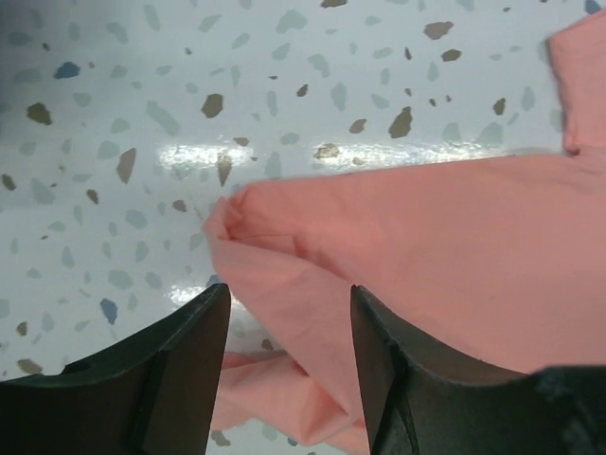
Is the salmon-pink t-shirt at (426, 246) at a distance of less than 10 centimeters from the tips of the gripper fingers? No
